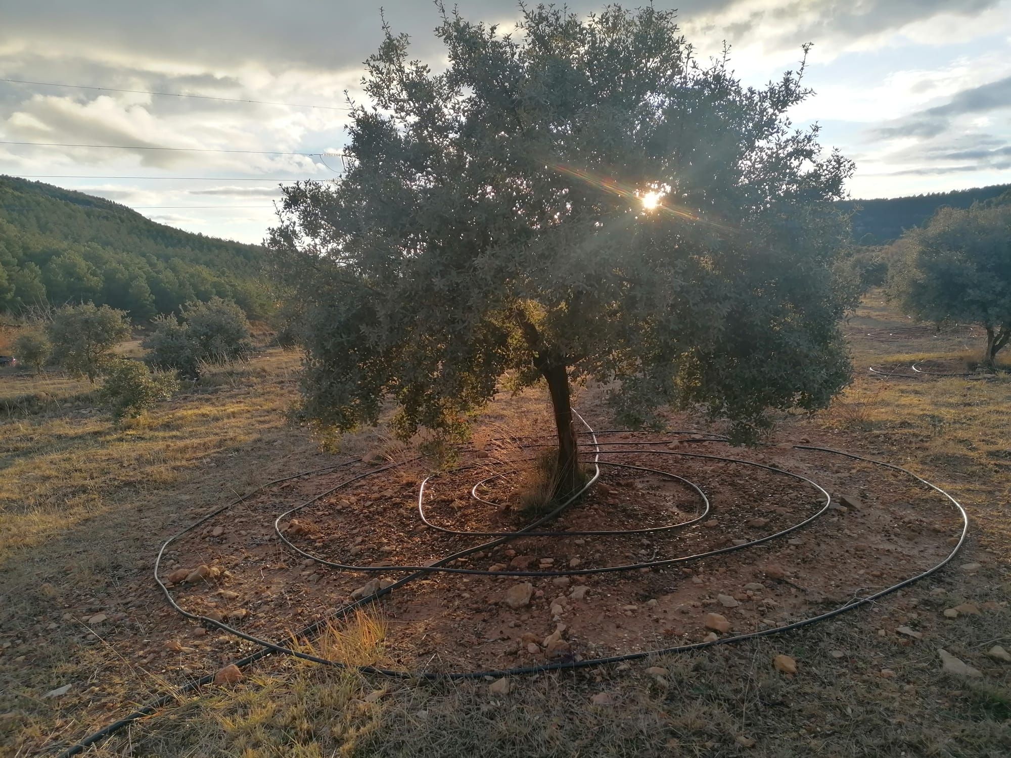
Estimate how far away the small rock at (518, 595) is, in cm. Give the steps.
Edge pixels: (504, 595), (532, 595)
True span ≈ 24.3 cm
Span in the image = 532 - 504 = 28 px
Focal length ≈ 550 px
Distance = focal length · true span / span in the image = 550 · 24.3 / 28 = 477.3 cm
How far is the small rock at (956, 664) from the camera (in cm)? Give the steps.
Edge pixels: (938, 650), (982, 676)
True span ≈ 34.6 cm
Span in the image = √((982 - 938)² + (676 - 650)²) = 51 px
Distance = focal length · true span / span in the image = 550 · 34.6 / 51 = 373.1 cm
